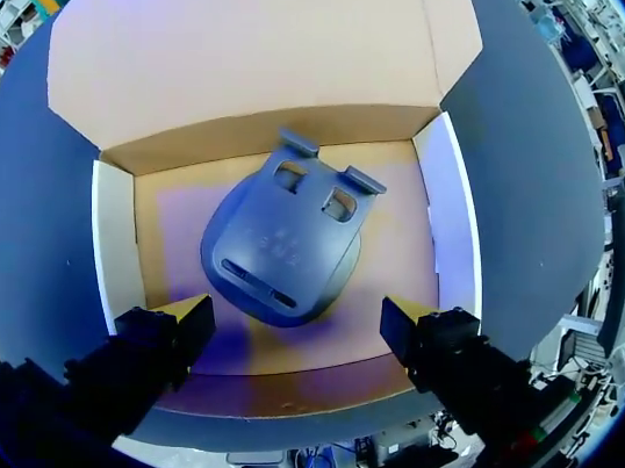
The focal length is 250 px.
How wide is the stand located at (282, 247) where the fingers would close on it? Answer in millimetres. No need to be exact. Format: JSON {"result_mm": 79}
Please tell me the depth of the stand located at (282, 247) as seen from the camera. Answer in millimetres. No need to be exact. Format: JSON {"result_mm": 110}
